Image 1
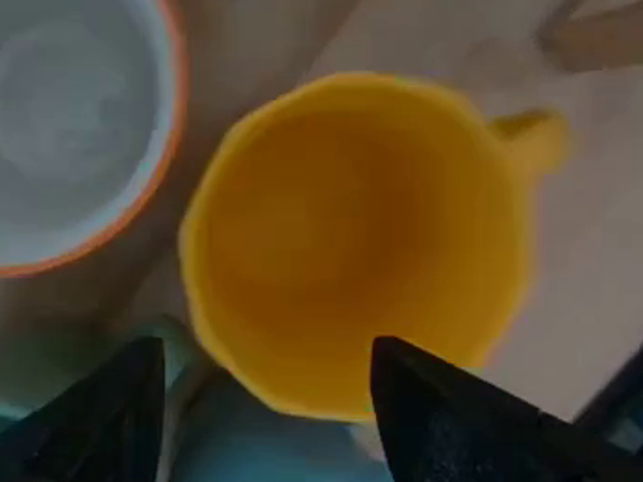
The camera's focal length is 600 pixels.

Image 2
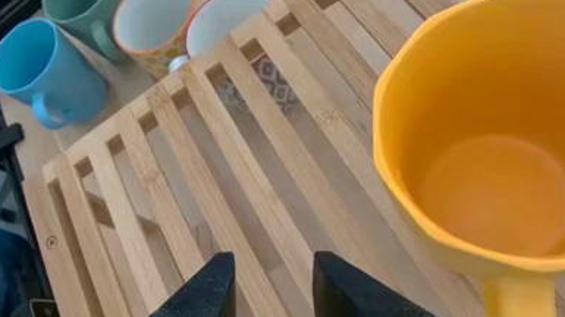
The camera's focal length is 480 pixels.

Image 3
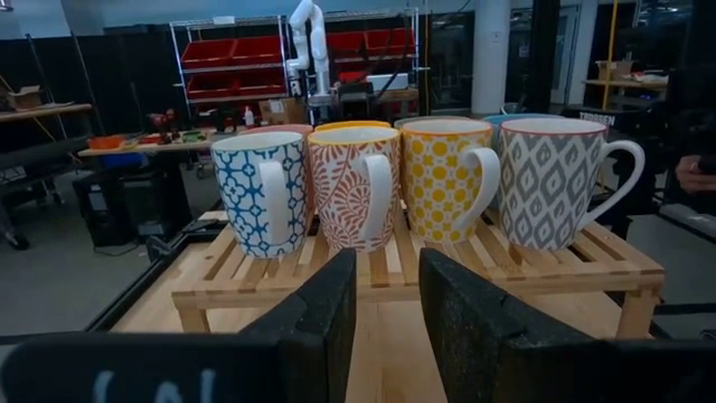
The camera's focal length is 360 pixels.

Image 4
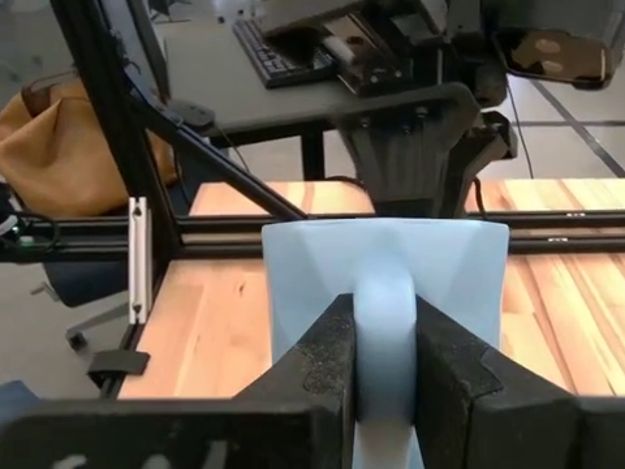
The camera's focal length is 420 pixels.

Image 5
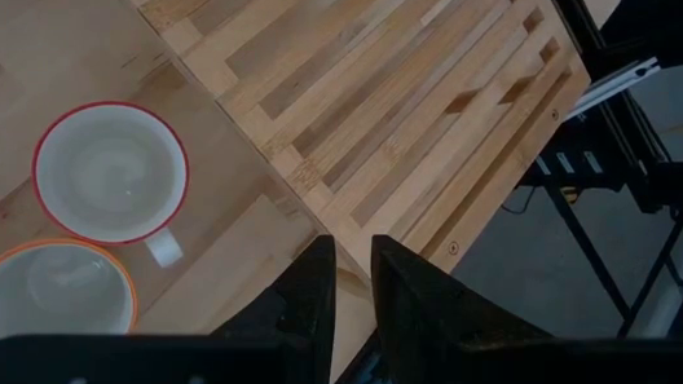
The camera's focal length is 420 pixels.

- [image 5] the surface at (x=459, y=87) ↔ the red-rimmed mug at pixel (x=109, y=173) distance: 26.7 cm
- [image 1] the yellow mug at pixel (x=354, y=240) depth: 23.3 cm
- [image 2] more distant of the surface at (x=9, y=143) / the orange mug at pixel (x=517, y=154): The surface at (x=9, y=143)
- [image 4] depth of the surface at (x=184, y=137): 47.6 cm
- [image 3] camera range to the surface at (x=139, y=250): 326.2 cm
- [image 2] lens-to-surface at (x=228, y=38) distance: 30.9 cm
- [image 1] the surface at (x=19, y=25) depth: 20.0 cm
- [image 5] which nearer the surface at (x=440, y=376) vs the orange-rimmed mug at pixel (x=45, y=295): The surface at (x=440, y=376)
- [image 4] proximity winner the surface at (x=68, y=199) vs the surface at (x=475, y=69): The surface at (x=475, y=69)
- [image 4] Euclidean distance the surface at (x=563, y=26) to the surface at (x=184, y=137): 40.2 cm
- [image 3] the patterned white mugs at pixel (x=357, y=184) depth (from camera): 29.8 cm
